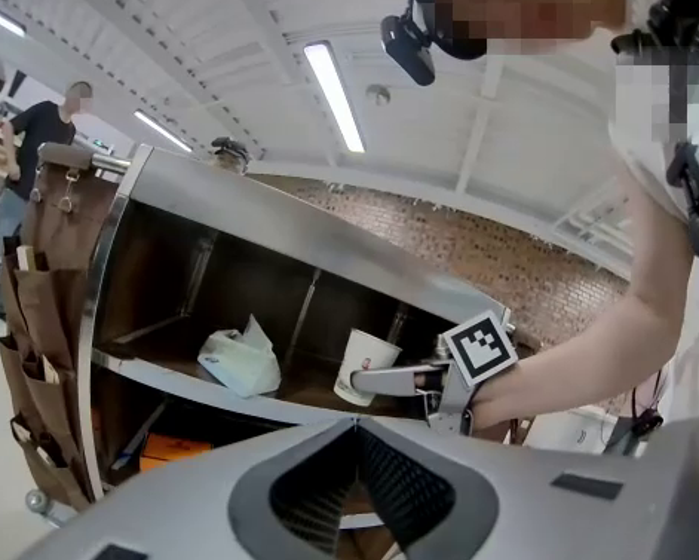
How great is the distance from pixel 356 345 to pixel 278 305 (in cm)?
44.3

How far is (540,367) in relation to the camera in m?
0.194

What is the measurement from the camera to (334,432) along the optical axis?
0.087m

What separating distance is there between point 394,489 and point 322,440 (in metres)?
0.037

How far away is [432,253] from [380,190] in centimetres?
92.5

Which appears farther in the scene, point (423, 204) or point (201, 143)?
point (201, 143)

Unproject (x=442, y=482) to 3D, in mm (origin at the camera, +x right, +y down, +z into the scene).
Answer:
(30, 61, 50)

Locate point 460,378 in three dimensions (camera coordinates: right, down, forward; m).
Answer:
(0.117, 0.099, 0.205)

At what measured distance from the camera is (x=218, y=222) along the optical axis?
9.99 inches

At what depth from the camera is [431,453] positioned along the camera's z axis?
2.60 inches

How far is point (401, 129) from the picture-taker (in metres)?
1.976

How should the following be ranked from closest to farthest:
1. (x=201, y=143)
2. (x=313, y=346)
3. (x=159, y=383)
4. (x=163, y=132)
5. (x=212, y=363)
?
(x=159, y=383) < (x=212, y=363) < (x=313, y=346) < (x=163, y=132) < (x=201, y=143)

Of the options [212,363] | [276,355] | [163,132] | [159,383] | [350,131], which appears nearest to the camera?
[159,383]

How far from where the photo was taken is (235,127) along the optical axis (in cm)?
254.3

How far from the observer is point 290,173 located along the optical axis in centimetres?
281.9

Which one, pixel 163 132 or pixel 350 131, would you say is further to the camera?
pixel 163 132

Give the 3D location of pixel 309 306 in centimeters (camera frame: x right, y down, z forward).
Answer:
(-12.6, 8.3, 69.7)

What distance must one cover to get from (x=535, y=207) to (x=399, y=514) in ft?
9.617

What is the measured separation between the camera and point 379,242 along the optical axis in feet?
1.063

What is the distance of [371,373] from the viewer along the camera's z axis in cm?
24.9

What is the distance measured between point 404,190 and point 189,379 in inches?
101.33

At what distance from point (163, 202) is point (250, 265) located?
427mm

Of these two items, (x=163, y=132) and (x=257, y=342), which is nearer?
(x=257, y=342)
